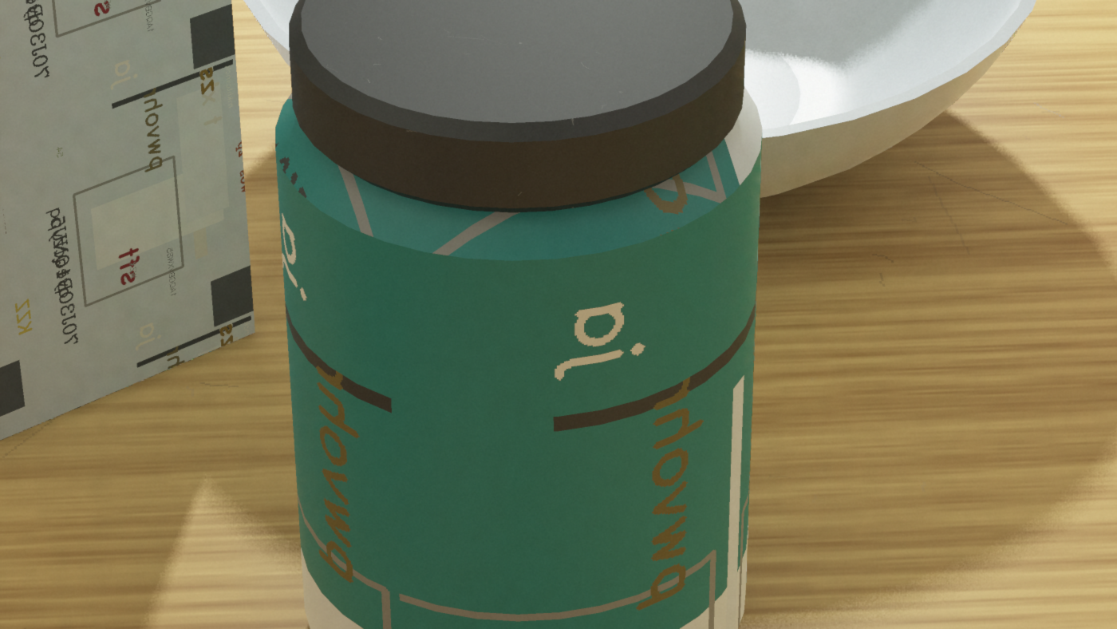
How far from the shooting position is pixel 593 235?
1.506 feet

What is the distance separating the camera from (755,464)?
577 millimetres

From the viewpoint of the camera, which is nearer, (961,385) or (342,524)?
(342,524)

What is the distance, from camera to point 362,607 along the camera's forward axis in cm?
50.6

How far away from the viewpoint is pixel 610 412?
0.48 m

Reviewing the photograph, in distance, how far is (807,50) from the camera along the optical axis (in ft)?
2.28

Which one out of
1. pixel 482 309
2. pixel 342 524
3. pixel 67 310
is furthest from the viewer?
pixel 67 310

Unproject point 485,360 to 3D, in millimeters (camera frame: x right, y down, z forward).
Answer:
(-11, 7, 467)

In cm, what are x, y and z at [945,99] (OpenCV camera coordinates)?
(7.5, -4.2, 61.8)

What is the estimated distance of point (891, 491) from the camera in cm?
57.0

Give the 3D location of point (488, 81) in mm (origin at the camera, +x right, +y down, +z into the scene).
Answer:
(-10, -34, 460)

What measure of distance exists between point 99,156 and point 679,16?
0.14 m

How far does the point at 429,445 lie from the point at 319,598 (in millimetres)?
51

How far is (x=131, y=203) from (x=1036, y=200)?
190 mm

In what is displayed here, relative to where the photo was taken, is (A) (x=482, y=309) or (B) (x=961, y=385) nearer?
(A) (x=482, y=309)

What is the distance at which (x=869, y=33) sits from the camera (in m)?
0.69

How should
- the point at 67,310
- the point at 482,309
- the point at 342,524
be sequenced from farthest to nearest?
1. the point at 67,310
2. the point at 342,524
3. the point at 482,309

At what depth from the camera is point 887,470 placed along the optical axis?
57.5cm

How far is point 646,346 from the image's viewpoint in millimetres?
472

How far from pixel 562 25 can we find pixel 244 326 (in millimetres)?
155

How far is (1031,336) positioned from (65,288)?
18.3 cm

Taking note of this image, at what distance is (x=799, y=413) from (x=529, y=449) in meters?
0.12

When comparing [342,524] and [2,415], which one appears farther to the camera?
[2,415]
